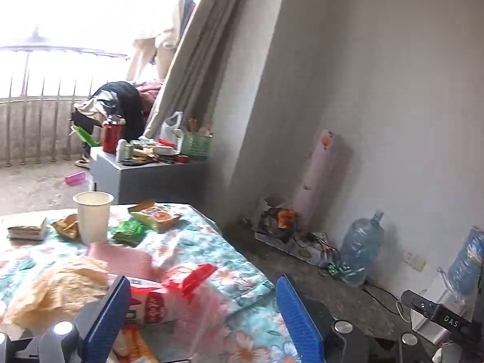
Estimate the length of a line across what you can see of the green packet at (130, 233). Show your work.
Physical size ≈ 5.8 cm
Edges: (117, 226), (142, 241)
Apparent size = √((142 − 117)² + (241 − 226)²) = 29 px
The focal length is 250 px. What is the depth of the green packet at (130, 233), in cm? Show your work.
Depth = focal length × physical size / apparent size = 250 × 5.8 / 29 = 50.0 cm
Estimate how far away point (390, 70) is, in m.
1.106
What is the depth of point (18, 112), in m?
1.528
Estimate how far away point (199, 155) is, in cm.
143.0
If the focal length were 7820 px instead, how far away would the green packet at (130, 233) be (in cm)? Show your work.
Depth = focal length × physical size / apparent size = 7820 × 5.8 / 29 = 1564.0 cm
